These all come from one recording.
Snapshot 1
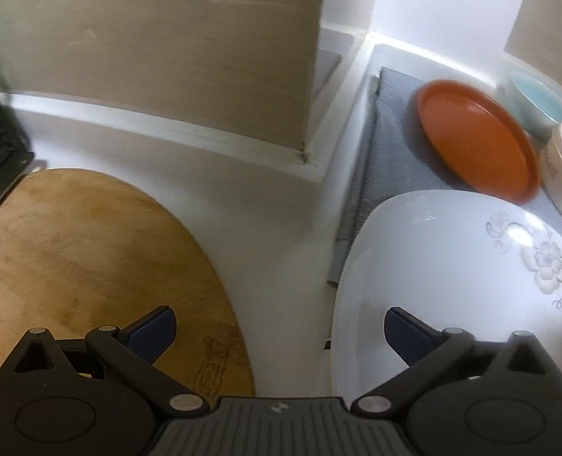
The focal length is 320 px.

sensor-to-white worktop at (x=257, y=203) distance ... 7.5 inches
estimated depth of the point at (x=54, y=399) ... 2.0 inches
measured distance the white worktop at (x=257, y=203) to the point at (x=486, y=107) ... 10.1 inches
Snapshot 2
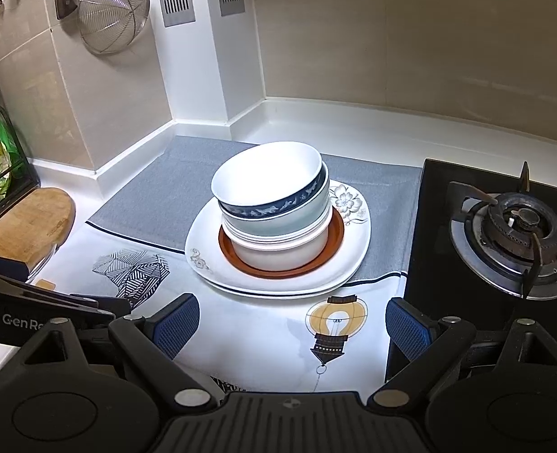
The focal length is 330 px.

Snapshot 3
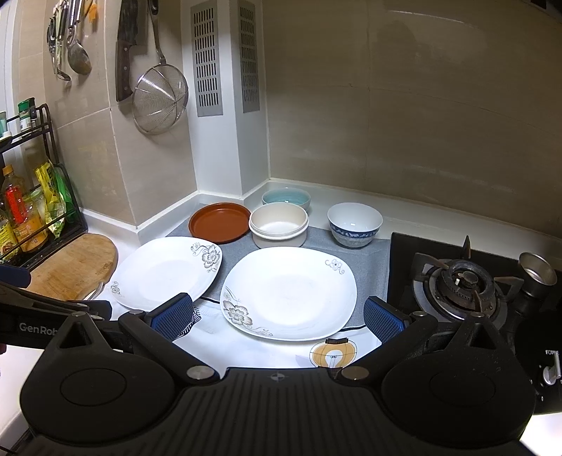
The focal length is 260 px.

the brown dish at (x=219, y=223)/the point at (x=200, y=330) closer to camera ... the point at (x=200, y=330)
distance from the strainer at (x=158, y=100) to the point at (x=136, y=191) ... 7.5 inches
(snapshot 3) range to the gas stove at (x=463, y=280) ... 13.0 inches
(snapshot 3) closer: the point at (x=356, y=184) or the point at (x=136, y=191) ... the point at (x=136, y=191)
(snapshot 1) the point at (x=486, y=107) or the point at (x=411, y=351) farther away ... the point at (x=486, y=107)
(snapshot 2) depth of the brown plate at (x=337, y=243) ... 15.1 inches
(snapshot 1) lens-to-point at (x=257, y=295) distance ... 6.6 inches
